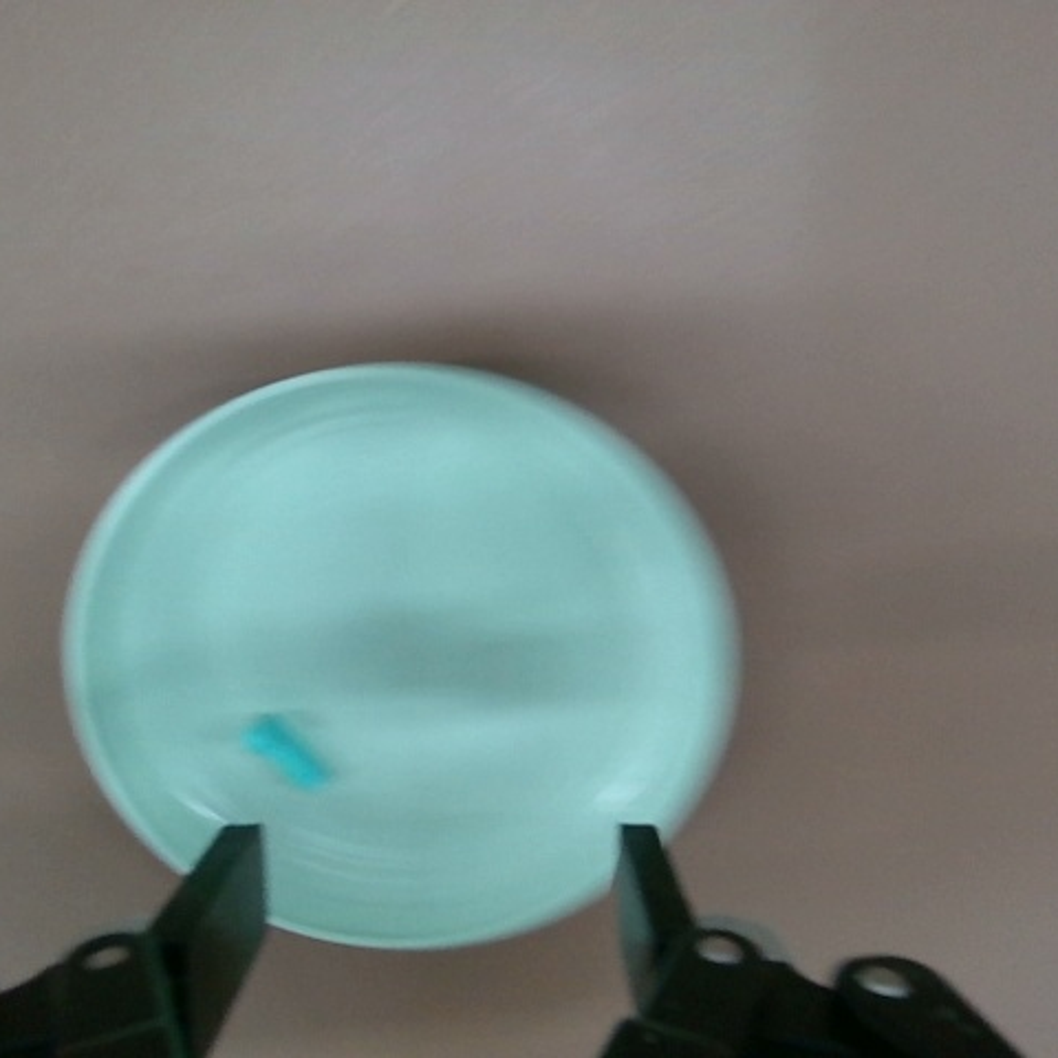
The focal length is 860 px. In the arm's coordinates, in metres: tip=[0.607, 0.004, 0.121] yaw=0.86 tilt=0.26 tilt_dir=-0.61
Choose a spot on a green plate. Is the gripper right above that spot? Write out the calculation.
Green plate: at (395, 616)
Spot straight below the gripper: (451, 604)
Offset right in the image ≈ -0.019 m
Offset up in the image ≈ -0.003 m
Image right, in the arm's axes = (cos(yaw), sin(yaw)) = (cos(0.86), sin(0.86)) = (0.652, 0.758)
Image up, in the arm's axes = (-sin(yaw), cos(yaw)) = (-0.758, 0.652)
Move = offset right × image right + offset up × image up = -0.019 × (0.652, 0.758) + (-0.003) × (-0.758, 0.652) = (-0.010, -0.016) m
Goal = tip + move = (0.607, 0.004) + (-0.010, -0.016) = (0.597, -0.012) m
Distance to move = √((-0.010)² + (-0.016)²) = 0.019 m
Lined up (within 0.02 m)? 0.019 < 0.02, so yes
